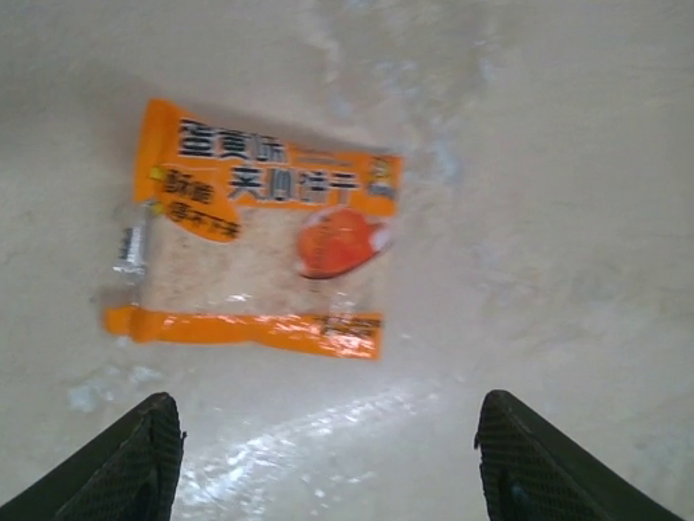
<question>What's the z-distance of the point at (16,195) from the camera, in centimetres? No need to be exact. Digits only.</question>
<answer>15</answer>
<question>Where along the depth axis is the point at (71,477), counting from the camera, in centimetres? No need to be exact. Digits only.</question>
<answer>7</answer>
<question>Please compare the point at (157,212) and the point at (504,7) and say which is nearer to the camera.</question>
<answer>point at (157,212)</answer>
